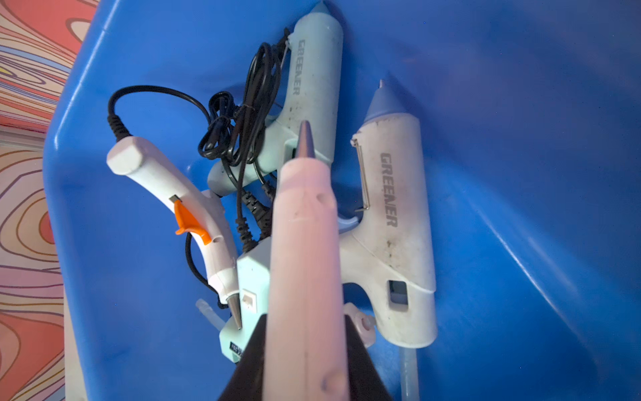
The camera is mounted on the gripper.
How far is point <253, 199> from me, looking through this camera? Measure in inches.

8.2 in.

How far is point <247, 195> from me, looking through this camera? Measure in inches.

8.3 in.

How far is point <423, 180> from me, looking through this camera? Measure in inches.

5.9 in.

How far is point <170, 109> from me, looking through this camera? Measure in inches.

9.4 in.

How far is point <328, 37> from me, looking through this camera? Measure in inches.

6.9 in.

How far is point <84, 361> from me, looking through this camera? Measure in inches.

6.8 in.

